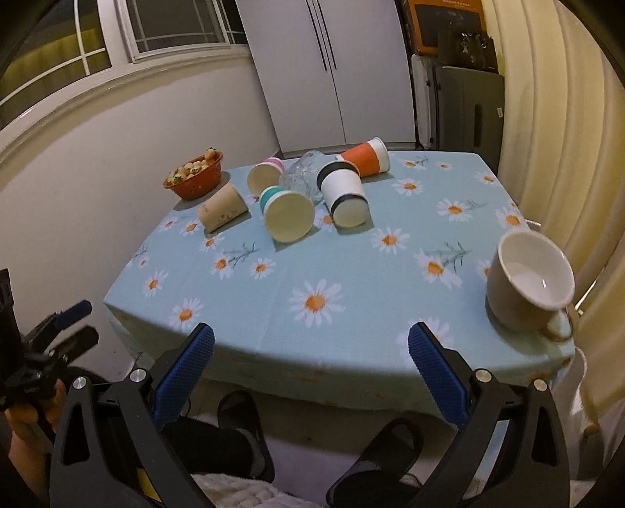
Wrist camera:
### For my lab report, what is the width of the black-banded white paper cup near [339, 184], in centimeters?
Around 5.8 cm, I'd say.

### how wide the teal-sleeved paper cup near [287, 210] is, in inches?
My estimate is 2.9 in.

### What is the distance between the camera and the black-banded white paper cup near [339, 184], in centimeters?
33.2 cm, roughly.

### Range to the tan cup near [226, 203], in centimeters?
Its depth is about 40.7 cm.

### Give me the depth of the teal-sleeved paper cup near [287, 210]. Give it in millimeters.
It's about 330 mm away.

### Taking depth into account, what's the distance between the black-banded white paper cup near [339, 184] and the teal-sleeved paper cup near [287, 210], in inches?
~3.3 in

